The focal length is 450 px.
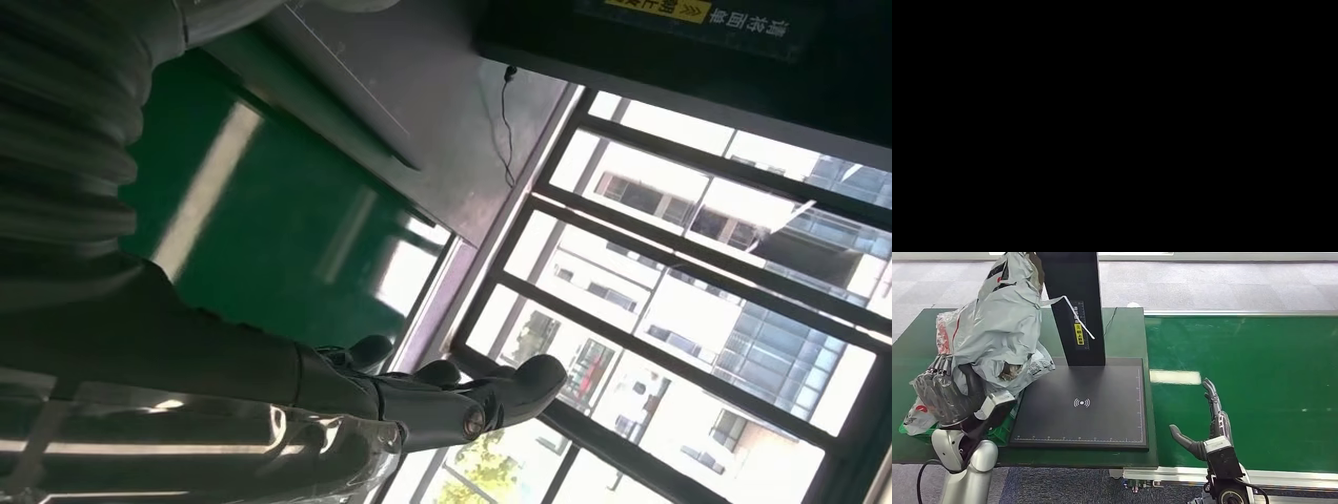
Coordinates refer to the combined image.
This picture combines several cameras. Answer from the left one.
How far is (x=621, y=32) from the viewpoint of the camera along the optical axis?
0.44 m

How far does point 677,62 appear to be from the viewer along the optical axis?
0.42 meters

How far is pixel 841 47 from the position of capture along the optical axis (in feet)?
1.19

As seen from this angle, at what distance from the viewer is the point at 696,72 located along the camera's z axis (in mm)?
407

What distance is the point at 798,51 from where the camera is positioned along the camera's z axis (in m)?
0.38

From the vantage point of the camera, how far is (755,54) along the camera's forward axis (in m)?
0.39

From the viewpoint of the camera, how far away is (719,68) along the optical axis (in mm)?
398
